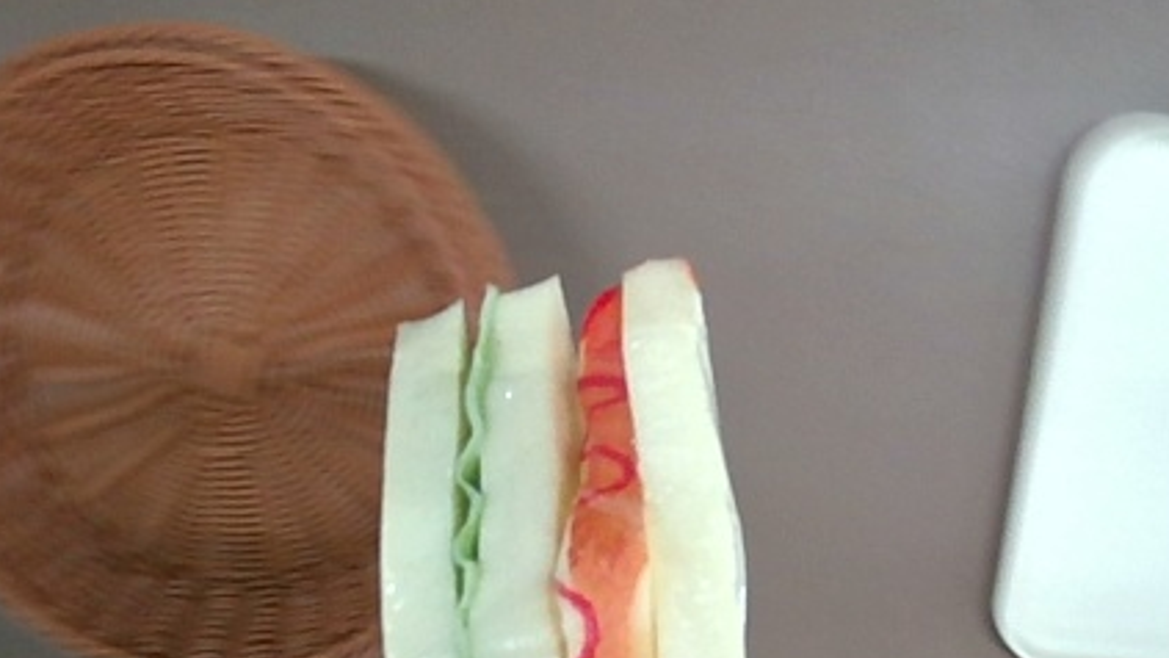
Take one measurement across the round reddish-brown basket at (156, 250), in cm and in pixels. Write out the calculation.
True span ≈ 28.6 cm
Opposite edges: (59, 642), (264, 43)
Span in the image = √((264 − 59)² + (642 − 43)²) = 633 px
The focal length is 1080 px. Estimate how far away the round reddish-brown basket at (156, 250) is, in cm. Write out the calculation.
Depth = focal length × true span ÷ span in the image = 1080 × 28.6 ÷ 633 = 48.8 cm
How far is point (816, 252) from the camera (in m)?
0.500
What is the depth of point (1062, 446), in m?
0.516
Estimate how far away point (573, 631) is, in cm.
11.4
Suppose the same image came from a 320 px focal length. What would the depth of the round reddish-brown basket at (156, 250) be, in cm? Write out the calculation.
Depth = focal length × true span ÷ span in the image = 320 × 28.6 ÷ 633 = 14.5 cm
